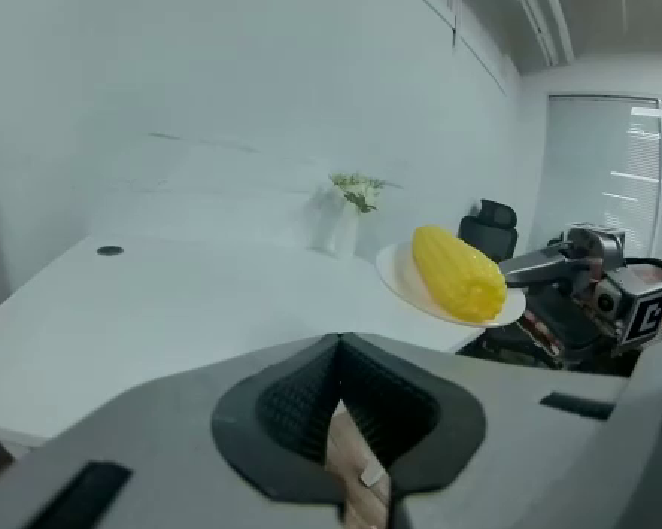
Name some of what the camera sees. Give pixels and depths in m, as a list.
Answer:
- corn [459, 273]: 0.153 m
- table [154, 292]: 0.374 m

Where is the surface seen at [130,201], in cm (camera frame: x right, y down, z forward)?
(-59.9, -16.3, 52.2)

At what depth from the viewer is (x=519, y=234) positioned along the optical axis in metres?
1.876

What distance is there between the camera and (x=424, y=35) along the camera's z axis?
77.0cm

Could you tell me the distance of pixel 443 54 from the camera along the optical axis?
87.7 centimetres

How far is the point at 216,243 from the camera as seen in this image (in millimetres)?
704

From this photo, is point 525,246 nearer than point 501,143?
No

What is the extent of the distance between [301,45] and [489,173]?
1691 millimetres

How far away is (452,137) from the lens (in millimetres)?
1123

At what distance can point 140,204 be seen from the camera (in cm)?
54.2

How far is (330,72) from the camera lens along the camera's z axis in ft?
2.152

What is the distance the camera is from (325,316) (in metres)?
0.443

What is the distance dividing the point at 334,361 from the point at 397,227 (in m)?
1.091

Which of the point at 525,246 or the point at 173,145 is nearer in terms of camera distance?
the point at 173,145

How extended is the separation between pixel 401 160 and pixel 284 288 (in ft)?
2.774

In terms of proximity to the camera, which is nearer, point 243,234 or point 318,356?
point 318,356

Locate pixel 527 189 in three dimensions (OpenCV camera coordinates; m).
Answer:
(1.970, -0.671, 1.736)

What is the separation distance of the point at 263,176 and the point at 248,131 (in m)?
0.156
